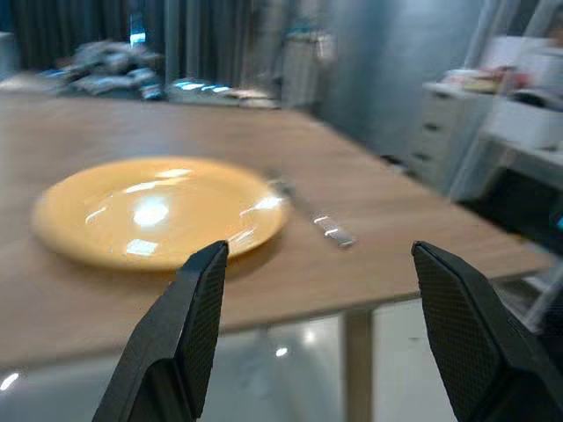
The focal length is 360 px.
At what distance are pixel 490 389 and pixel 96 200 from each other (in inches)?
13.86

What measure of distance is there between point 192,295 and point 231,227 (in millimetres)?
267

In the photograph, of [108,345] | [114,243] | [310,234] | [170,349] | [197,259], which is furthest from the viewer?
[310,234]

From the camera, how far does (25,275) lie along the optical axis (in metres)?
0.255

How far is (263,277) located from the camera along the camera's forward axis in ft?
0.967

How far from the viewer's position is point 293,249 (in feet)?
1.107

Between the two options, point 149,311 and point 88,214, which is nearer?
point 149,311

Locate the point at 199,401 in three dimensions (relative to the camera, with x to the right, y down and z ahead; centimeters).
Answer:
(-1.7, 4.0, 7.2)

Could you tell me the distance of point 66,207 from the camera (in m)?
0.318

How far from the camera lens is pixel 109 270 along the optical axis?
0.878 feet

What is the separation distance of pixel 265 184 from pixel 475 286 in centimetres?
37.8

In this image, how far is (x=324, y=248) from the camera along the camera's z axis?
1.140 ft

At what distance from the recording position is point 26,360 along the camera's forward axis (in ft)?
0.653

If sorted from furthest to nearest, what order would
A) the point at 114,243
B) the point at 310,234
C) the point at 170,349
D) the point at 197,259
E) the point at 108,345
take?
the point at 310,234 → the point at 114,243 → the point at 108,345 → the point at 197,259 → the point at 170,349

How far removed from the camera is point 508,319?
6.9 cm

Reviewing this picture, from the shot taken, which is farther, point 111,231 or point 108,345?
point 111,231

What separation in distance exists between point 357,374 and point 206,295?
593 mm

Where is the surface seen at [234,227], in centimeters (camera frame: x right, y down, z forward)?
(-4.5, 2.0, 34.2)

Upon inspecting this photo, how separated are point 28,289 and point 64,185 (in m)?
0.135

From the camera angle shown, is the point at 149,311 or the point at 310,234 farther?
the point at 310,234

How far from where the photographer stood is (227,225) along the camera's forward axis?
1.124ft

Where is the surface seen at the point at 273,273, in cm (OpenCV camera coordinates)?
(-0.7, 5.7, 30.0)

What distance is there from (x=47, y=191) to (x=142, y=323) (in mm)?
323
